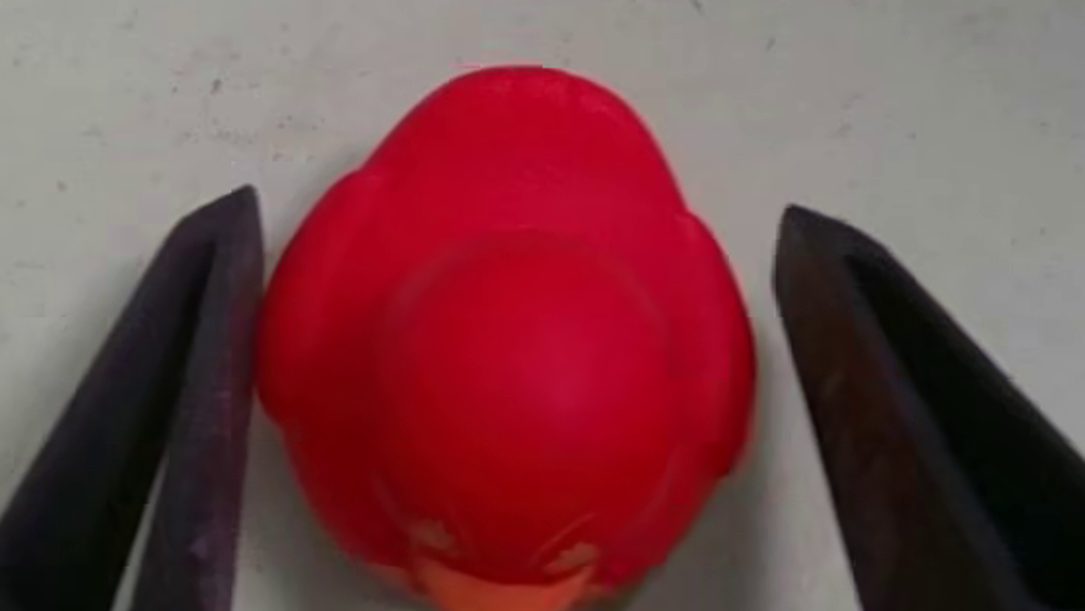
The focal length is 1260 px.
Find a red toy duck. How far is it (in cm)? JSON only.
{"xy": [518, 349], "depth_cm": 10.0}
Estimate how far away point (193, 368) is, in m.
0.108
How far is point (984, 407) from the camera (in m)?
0.102
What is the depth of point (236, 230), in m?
0.126
